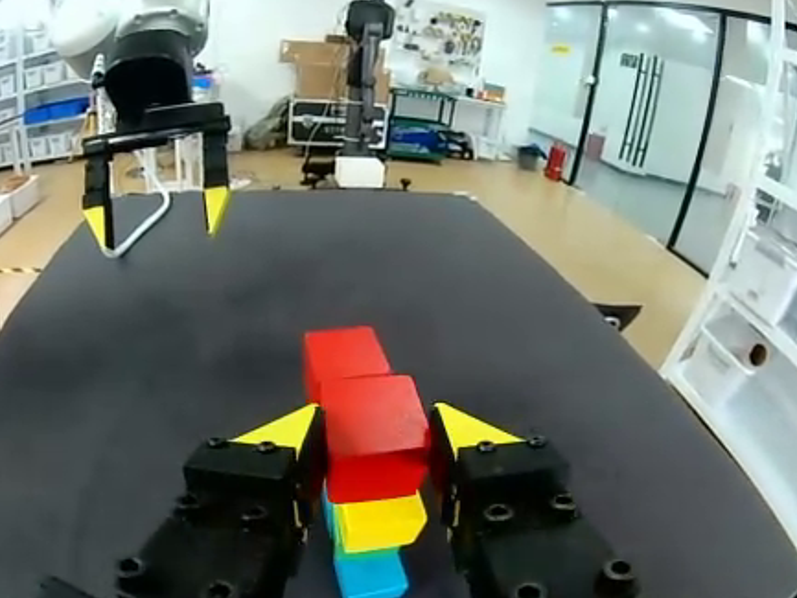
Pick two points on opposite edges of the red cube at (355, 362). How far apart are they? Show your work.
Actual size ≈ 3.2 cm
Edge pixels: (305, 368), (385, 359)
Size in the image = √((385 - 305)² + (368 - 359)²) = 81 px
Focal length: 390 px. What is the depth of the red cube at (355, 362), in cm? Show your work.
Depth = focal length · actual size / size in the image = 390 · 3.2 / 81 = 15.4 cm
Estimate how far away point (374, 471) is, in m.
0.096
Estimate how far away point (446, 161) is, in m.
4.332
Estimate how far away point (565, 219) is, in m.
3.167
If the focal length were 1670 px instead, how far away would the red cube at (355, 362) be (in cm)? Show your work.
Depth = focal length · actual size / size in the image = 1670 · 3.2 / 81 = 66.0 cm
